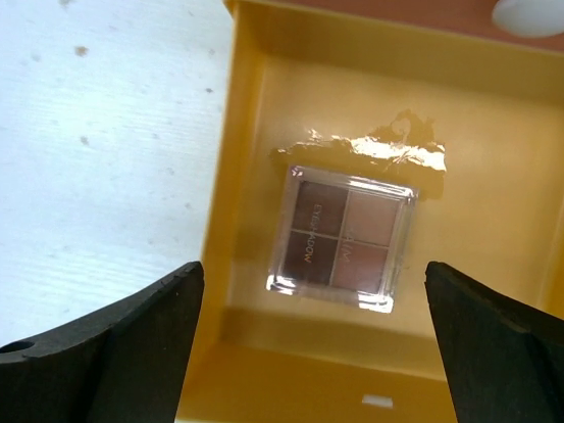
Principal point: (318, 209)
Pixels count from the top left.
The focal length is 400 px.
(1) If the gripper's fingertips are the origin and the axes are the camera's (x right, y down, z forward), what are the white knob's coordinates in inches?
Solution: (2.2, -2.9, -1.9)
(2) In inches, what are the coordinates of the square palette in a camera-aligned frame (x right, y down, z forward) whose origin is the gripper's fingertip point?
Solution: (0.6, -0.3, 2.5)
